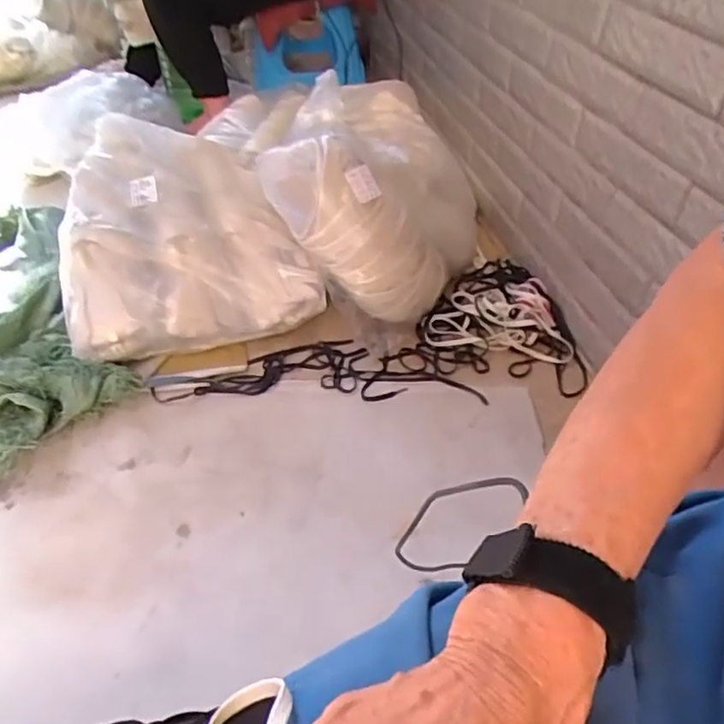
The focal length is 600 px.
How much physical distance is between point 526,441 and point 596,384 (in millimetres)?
613

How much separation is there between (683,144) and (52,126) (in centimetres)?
131.7

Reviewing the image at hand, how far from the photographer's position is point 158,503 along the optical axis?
80.5cm

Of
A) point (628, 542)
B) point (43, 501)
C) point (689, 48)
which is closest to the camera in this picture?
point (628, 542)

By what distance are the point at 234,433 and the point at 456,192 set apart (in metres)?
0.609

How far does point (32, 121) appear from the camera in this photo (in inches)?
54.44

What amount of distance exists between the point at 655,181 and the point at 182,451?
28.36 inches

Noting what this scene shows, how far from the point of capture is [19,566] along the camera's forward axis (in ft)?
2.469

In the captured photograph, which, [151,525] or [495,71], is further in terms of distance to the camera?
[495,71]

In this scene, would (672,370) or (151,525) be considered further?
(151,525)

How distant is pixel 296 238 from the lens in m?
1.000

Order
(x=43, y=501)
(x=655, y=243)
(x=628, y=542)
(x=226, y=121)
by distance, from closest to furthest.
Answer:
(x=628, y=542)
(x=655, y=243)
(x=43, y=501)
(x=226, y=121)

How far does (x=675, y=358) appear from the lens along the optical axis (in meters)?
0.257

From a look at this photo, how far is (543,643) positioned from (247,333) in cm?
87.6

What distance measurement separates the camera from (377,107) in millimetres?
1100

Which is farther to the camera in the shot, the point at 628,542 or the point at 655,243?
the point at 655,243

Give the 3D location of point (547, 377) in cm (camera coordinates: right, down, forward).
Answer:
(29.6, 2.5, 96.6)

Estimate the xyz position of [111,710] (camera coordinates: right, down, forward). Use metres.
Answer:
(-0.251, 0.349, 0.606)

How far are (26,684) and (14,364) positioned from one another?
475 millimetres

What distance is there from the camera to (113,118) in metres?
1.058

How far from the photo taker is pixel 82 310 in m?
0.952

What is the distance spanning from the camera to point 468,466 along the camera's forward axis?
842 mm

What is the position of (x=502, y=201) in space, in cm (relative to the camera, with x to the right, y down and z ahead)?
(27.9, -31.8, 119.8)
